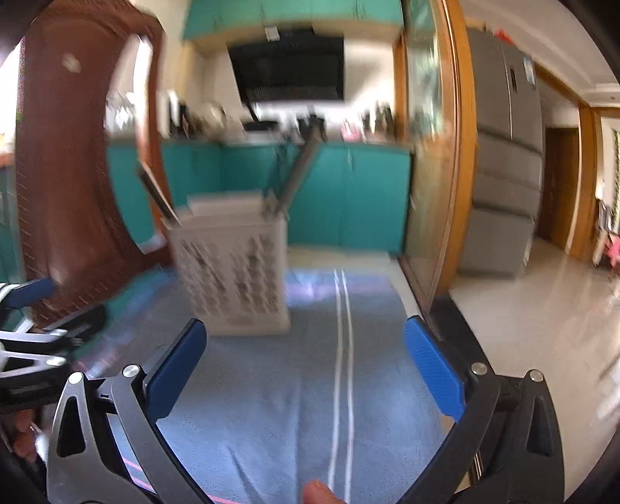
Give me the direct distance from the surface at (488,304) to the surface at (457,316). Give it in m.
~0.310 m

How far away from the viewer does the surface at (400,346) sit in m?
~0.252 m

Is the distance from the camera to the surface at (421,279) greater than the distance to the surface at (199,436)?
Yes

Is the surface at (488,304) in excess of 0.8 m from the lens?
Yes

